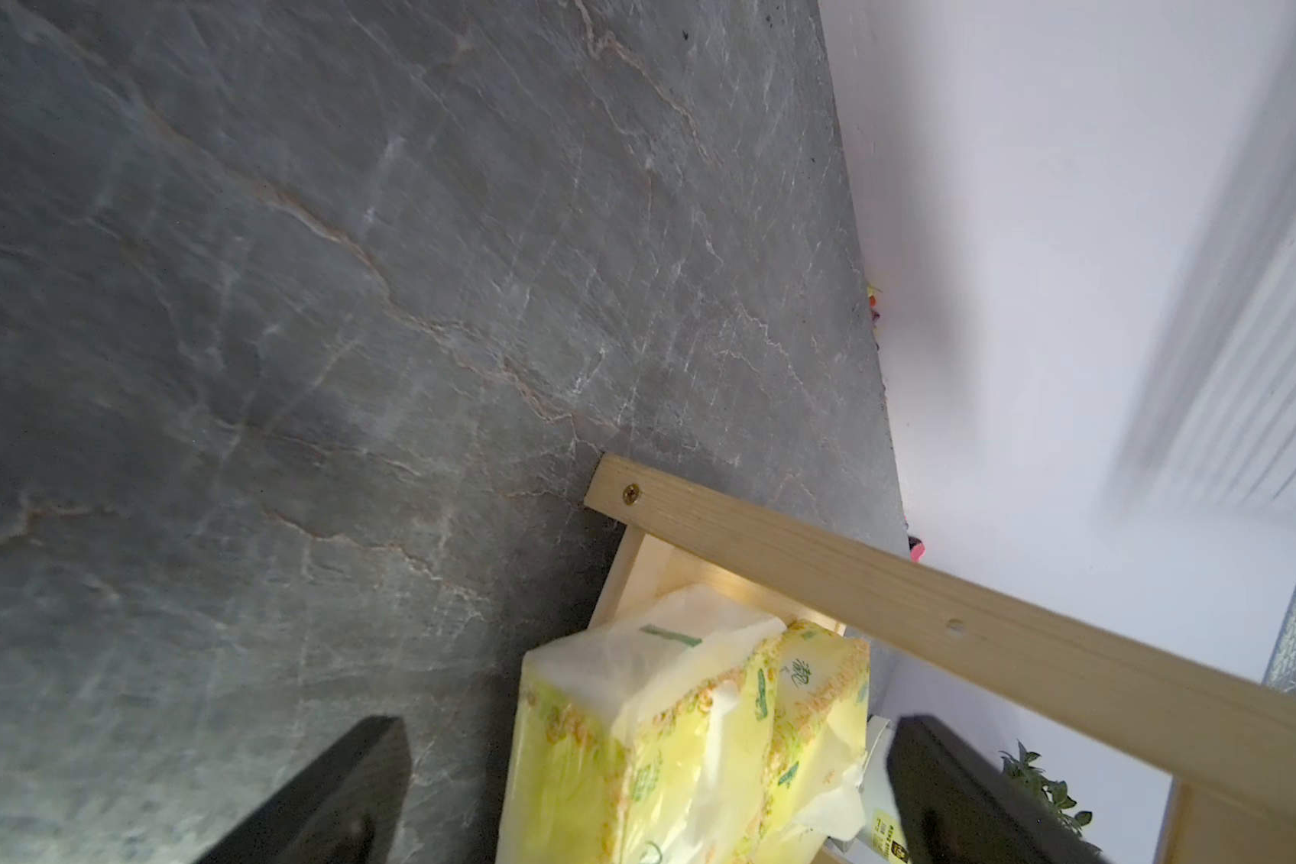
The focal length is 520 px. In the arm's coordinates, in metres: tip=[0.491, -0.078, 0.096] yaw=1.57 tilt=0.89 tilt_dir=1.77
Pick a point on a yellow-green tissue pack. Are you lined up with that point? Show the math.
Yellow-green tissue pack: at (645, 708)
Going straight down, the gripper lands at: (424, 590)
Offset right in the picture ≈ 0.025 m
Offset up in the picture ≈ -0.021 m
Picture right, in the arm's axes = (cos(yaw), sin(yaw)) = (cos(1.57), sin(1.57)) = (0.001, 1.000)
Picture up, in the arm's axes = (-sin(yaw), cos(yaw)) = (-1.000, 0.001)
Move = offset right * picture right + offset up * picture up = 0.025 * (0.001, 1.000) + (-0.021) * (-1.000, 0.001) = (0.021, 0.025) m
Goal = tip + move = (0.491, -0.078) + (0.021, 0.025) = (0.512, -0.053) m
Length of the move = sqrt(0.021^2 + 0.025^2) = 0.033 m
Lined up (within 0.02 m)? 0.033 >= 0.02, so no
